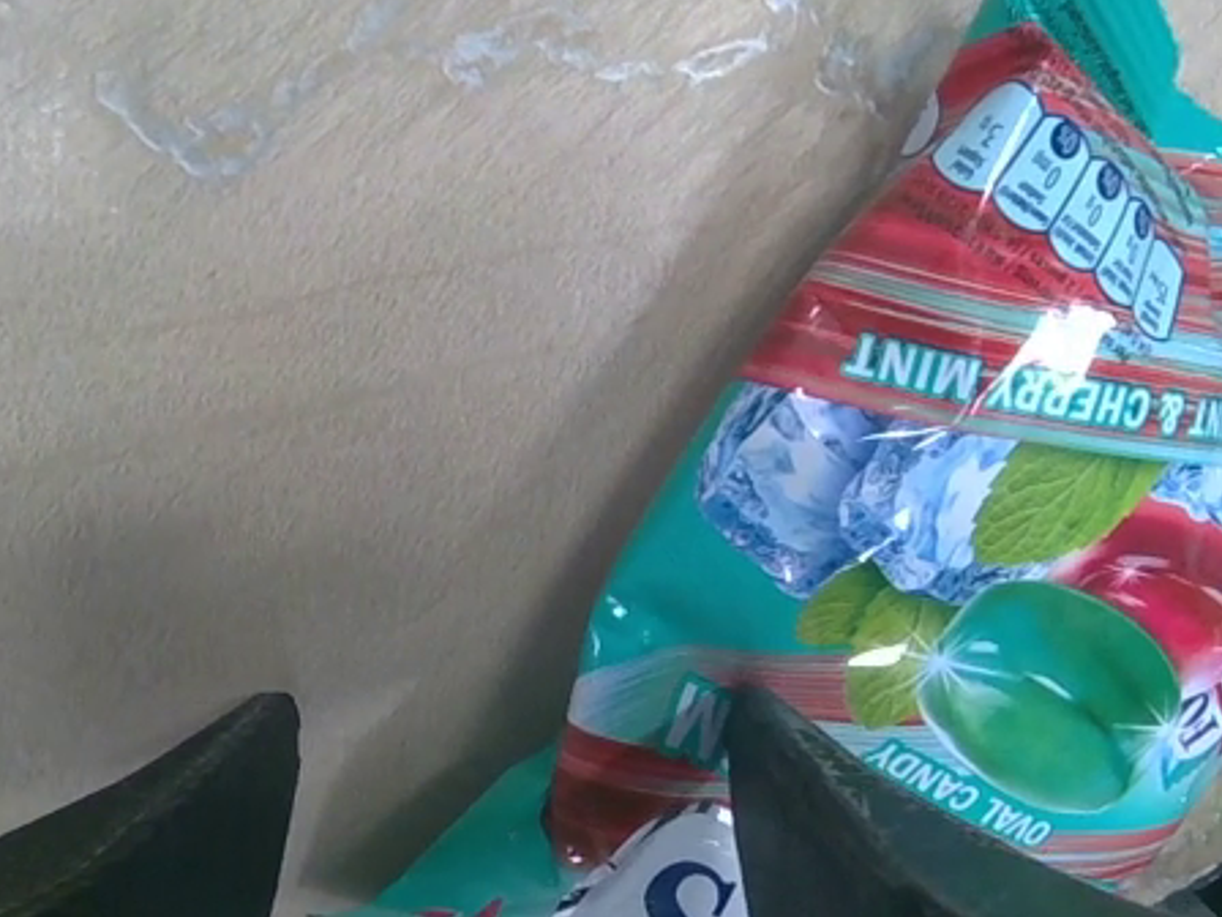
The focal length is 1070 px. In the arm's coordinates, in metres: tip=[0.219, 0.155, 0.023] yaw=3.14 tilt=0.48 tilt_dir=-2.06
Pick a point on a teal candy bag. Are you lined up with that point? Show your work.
Teal candy bag: pixel (1067, 446)
Going straight down, the gripper lands at: (489, 659)
Error right in the picture ≈ 0.070 m
Error up in the picture ≈ 0.039 m
Picture right, in the arm's axes = (cos(yaw), sin(yaw)) = (cos(3.14), sin(3.14)) = (-1.000, 0.002)
Picture up, in the arm's axes = (-sin(yaw), cos(yaw)) = (-0.002, -1.000)
Move = error right * picture right + error up * picture up = 0.070 * (-1.000, 0.002) + 0.039 * (-0.002, -1.000) = (-0.070, -0.039) m
Goal = tip + move = (0.219, 0.155) + (-0.070, -0.039) = (0.149, 0.116) m
Length of the move = sqrt((-0.070)^2 + (-0.039)^2) = 0.080 m
Lined up (within 0.02 m)? 0.080 >= 0.02, so no
